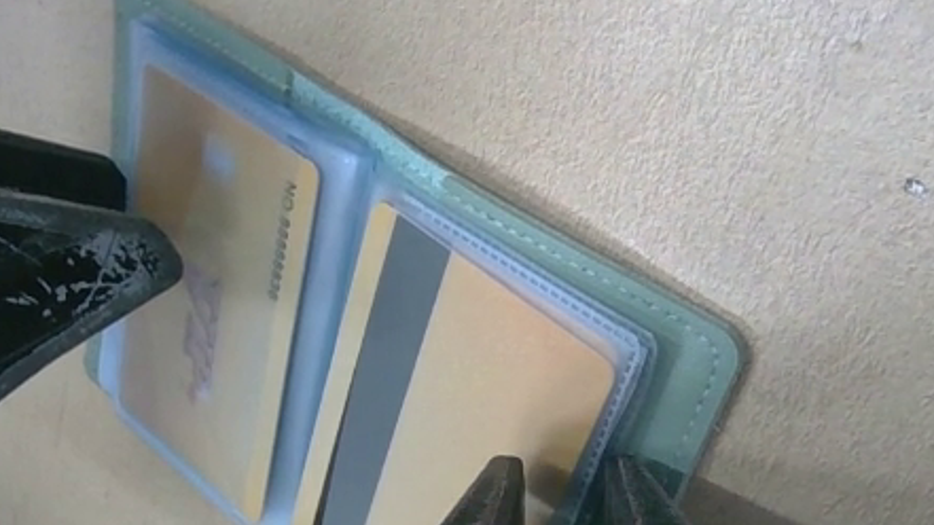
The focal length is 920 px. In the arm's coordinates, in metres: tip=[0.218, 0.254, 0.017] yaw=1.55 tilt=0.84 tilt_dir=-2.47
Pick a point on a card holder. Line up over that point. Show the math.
Card holder: at (691, 348)
Spot straight below the gripper: (578, 465)
Gap right in the picture ~ 0.019 m
Gap up in the picture ~ 0.022 m
Picture right, in the arm's axes = (cos(yaw), sin(yaw)) = (cos(1.55), sin(1.55)) = (0.021, 1.000)
Picture up, in the arm's axes = (-sin(yaw), cos(yaw)) = (-1.000, 0.021)
Move = gap right * picture right + gap up * picture up = 0.019 * (0.021, 1.000) + 0.022 * (-1.000, 0.021) = (-0.022, 0.019) m
Goal = tip + move = (0.218, 0.254) + (-0.022, 0.019) = (0.196, 0.273) m
Length of the move = sqrt((-0.022)**2 + 0.019**2) = 0.029 m
Lined up before moving (within 0.02 m)? 0.029 >= 0.02, so no
